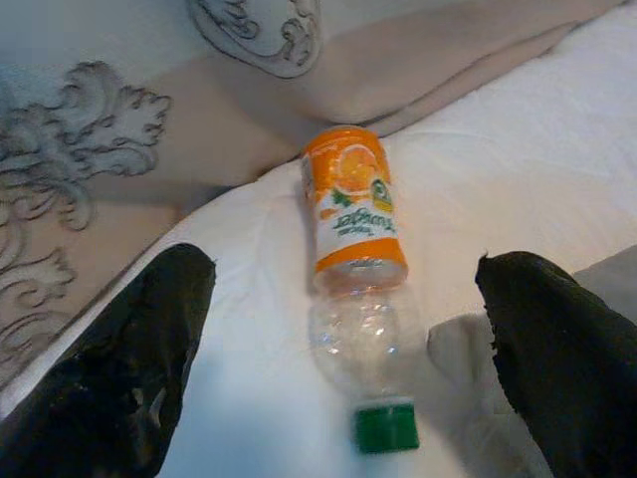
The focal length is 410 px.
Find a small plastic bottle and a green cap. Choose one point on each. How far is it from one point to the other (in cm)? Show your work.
Small plastic bottle: at (357, 258), depth ≈ 22.5 cm
Green cap: at (385, 425), depth ≈ 20.6 cm
Difference in the image plane ≈ 8.5 cm
Depth difference = 22.5 − 20.6 = 1.9 cm
Straight-line distance = √(difference in the image plane² + depth difference²) = √(8.5² + 1.9²) = 8.7 cm
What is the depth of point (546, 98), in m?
0.405
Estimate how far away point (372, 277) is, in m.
0.225
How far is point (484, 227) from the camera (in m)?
0.300
